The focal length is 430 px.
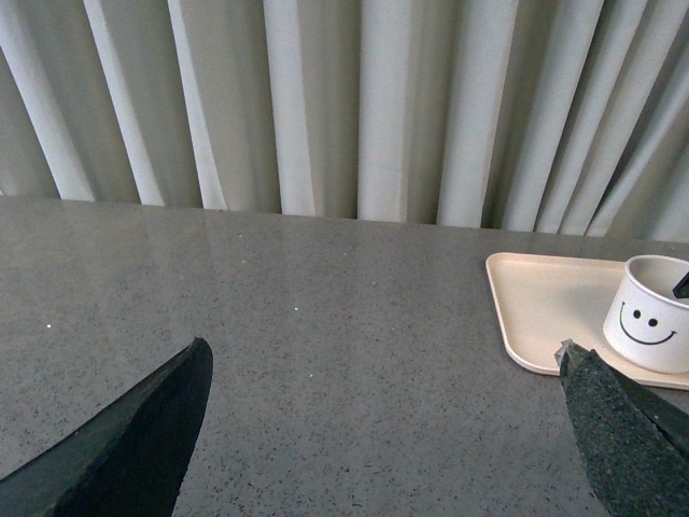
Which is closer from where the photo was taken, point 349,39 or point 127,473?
point 127,473

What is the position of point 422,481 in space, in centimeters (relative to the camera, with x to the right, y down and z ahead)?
(6.0, 16.4, 32.4)

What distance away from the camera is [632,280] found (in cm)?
41.0

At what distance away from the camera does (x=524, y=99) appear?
0.601 meters

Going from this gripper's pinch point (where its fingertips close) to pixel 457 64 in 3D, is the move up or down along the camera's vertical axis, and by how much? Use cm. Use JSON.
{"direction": "up", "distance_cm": 29.2}

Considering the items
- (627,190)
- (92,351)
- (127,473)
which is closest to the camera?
(127,473)

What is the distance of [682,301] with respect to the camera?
0.435 metres

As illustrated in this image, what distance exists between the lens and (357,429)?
1.191 ft

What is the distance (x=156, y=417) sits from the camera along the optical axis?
2.96 inches

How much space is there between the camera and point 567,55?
52.8cm

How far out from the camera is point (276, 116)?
0.628 meters

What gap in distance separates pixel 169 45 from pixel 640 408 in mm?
701

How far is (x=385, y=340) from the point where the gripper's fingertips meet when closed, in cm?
36.4

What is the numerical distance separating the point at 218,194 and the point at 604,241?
24.32 inches

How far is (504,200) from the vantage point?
27.26 inches

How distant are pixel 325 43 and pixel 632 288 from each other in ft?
1.561

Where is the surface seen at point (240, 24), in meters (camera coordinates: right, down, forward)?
(-0.142, -0.332, 0.587)

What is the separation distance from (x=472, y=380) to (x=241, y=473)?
0.733ft

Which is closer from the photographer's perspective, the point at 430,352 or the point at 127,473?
the point at 127,473

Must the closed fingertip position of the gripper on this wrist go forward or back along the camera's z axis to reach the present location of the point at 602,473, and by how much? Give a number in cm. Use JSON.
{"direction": "back", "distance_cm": 1.7}

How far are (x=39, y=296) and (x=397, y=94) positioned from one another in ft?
1.732

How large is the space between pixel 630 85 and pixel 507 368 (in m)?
0.404

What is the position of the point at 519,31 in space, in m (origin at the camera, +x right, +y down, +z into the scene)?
(0.226, -0.300, 0.547)

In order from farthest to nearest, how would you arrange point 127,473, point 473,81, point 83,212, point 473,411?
point 83,212 > point 473,81 > point 473,411 > point 127,473

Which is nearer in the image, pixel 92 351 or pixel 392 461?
pixel 392 461

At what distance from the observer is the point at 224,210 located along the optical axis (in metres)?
0.741

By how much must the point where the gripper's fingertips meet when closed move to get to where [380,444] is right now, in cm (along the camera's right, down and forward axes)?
(2.1, 12.5, 24.9)
